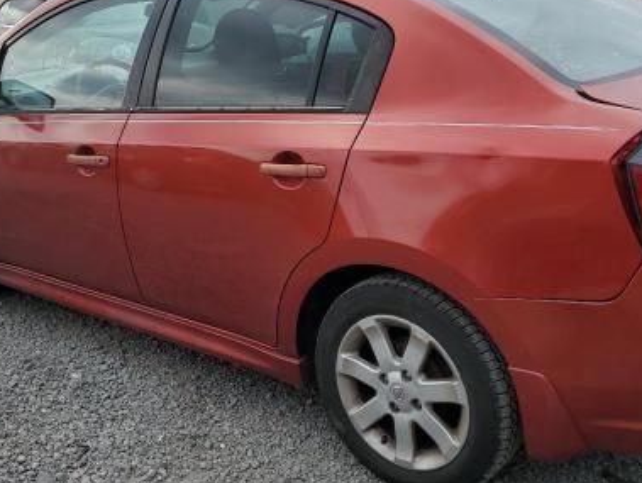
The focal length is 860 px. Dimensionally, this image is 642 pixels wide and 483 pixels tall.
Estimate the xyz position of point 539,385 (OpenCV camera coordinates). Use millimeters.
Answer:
(562, 370, 2198)

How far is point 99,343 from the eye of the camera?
3.79m

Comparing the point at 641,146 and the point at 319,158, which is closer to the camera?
the point at 641,146

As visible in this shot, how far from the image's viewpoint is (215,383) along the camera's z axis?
3.37 metres

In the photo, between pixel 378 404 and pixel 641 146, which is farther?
pixel 378 404

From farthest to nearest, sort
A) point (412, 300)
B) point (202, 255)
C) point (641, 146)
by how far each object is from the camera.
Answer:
point (202, 255) → point (412, 300) → point (641, 146)

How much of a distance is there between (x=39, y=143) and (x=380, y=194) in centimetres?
164

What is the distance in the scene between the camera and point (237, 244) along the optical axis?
2.75 metres

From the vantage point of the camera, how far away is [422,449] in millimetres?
2555

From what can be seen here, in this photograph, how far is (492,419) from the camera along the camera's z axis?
230 cm

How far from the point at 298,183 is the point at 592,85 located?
871mm

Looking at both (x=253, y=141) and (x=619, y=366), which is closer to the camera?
(x=619, y=366)

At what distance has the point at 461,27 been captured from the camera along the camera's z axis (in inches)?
93.1

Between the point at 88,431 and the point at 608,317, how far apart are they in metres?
1.90

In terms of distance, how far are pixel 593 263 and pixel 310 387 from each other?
1205 mm

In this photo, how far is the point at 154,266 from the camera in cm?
309

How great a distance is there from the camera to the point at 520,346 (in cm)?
219

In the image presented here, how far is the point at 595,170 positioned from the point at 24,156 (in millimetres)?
2350

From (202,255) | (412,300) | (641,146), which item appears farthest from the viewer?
(202,255)

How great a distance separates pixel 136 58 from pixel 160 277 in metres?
0.79

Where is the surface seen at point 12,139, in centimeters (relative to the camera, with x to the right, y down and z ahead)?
(-125, -41, 352)

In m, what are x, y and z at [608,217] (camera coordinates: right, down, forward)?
(0.68, -0.06, 1.99)

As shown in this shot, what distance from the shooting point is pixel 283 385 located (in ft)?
10.9
